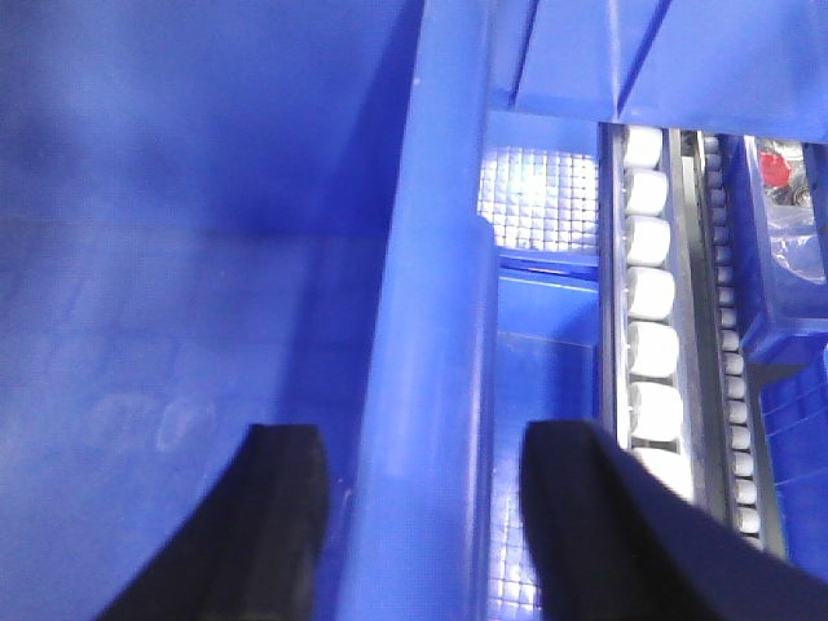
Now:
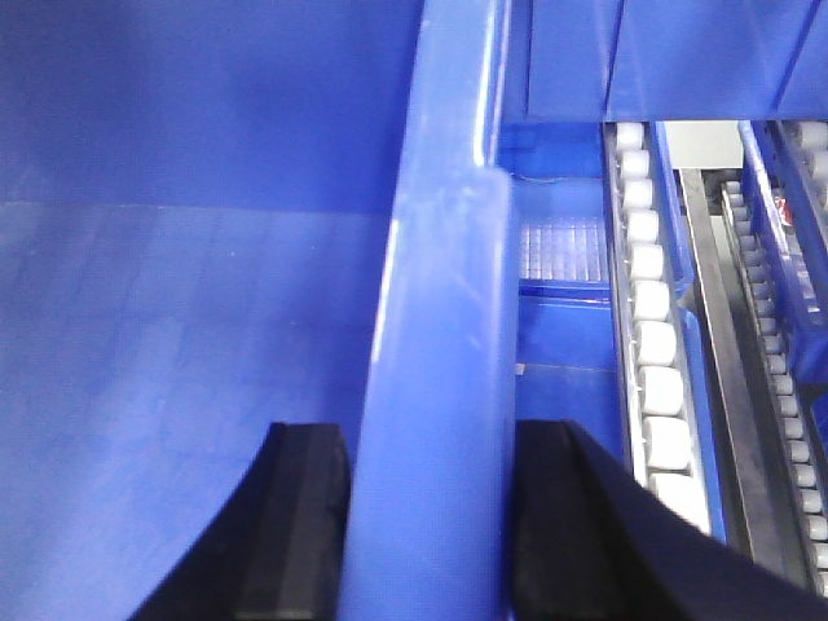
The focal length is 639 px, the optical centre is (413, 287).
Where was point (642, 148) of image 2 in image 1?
[655, 166]
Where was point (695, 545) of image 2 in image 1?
on the gripper
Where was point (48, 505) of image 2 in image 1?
out of view
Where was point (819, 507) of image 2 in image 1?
[753, 500]
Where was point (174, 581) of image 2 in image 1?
on the gripper
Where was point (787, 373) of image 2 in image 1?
[739, 351]
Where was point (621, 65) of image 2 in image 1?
[652, 61]
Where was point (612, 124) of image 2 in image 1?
[619, 124]
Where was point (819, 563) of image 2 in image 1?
hidden
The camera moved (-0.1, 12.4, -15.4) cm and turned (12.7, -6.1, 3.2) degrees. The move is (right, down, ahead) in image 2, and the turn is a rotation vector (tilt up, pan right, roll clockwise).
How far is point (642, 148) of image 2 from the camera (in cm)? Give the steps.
Match in image 1: (655, 166)
Lens distortion: small
Corrected for the turn = (655, 166) rotated by (-12.7, 6.1, -3.2) degrees = (727, 291)
Disparity in y = 291 - 148 = 143 px
Pixels from centre = 291 - 287 = 4 px
Depth = (focal length * move down - pixels from centre * move ahead) / disparity = (639 * 12.4 - 4 * (-15.4)) / 143 = (7923.6 - (-61.6)) / 143 = 7985.2 / 143 = 55.8 cm
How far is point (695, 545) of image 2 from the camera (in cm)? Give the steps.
Match in image 1: it moves with the camera, so can't triangulate
Depth: about 7.3 cm
